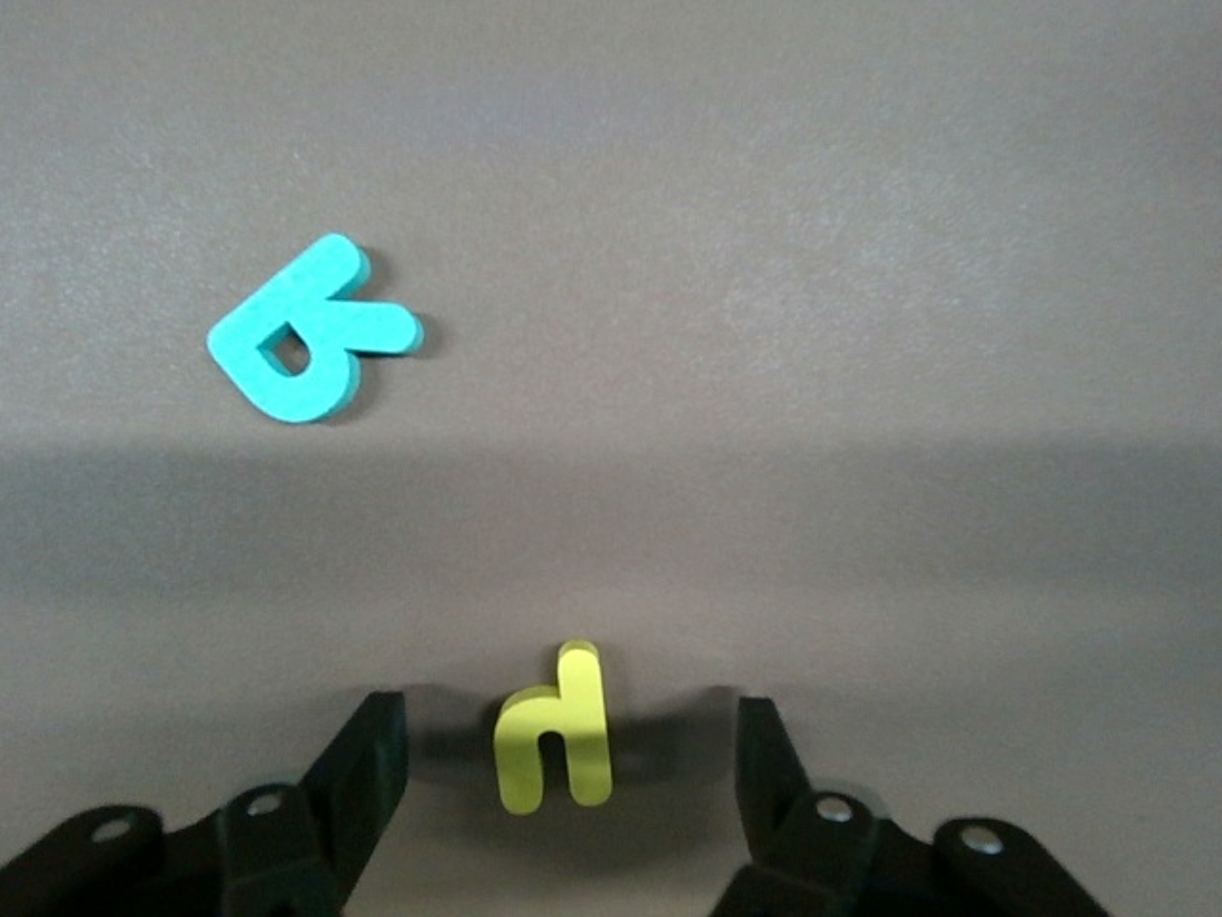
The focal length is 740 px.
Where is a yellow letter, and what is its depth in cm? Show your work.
Location: (569, 707)
Edge pixels: (496, 733), (606, 720)
Span in pixels = sqrt((606 - 496)^2 + (733 - 720)^2) = 111 px
Actual span ≈ 2.2 cm
Depth = focal length * actual span / span in pixels = 740 * 2.2 / 111 = 14.7 cm
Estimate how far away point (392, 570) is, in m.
0.15
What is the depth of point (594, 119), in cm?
14.4
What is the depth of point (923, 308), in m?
0.15
